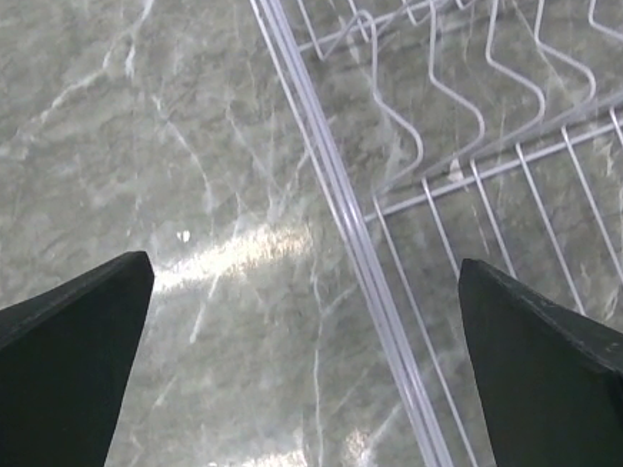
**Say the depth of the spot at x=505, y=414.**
Roughly 4.5 inches

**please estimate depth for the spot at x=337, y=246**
Roughly 13.9 inches

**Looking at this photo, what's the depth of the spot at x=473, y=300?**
Roughly 5.5 inches

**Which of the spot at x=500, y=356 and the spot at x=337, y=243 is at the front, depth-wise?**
The spot at x=500, y=356

